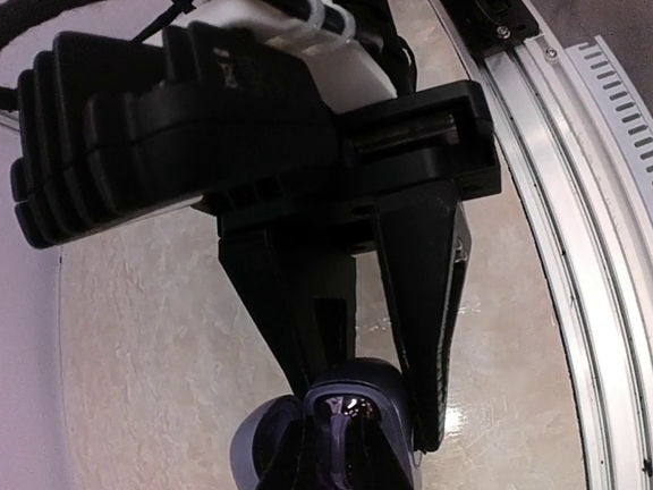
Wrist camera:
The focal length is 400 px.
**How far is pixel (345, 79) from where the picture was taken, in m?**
~0.092 m.

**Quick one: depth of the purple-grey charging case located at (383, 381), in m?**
~0.099 m.

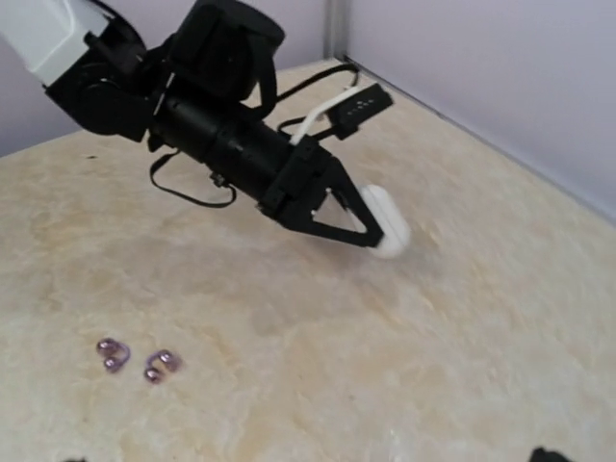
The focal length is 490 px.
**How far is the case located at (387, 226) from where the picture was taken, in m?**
~0.421 m.

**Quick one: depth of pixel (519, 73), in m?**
~0.630 m.

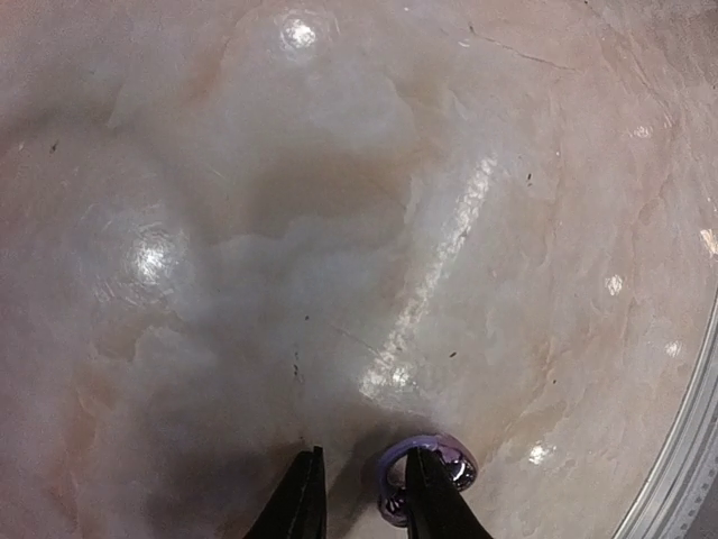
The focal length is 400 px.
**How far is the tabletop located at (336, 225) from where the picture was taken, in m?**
~0.096 m.

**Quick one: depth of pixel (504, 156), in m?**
~0.110 m.

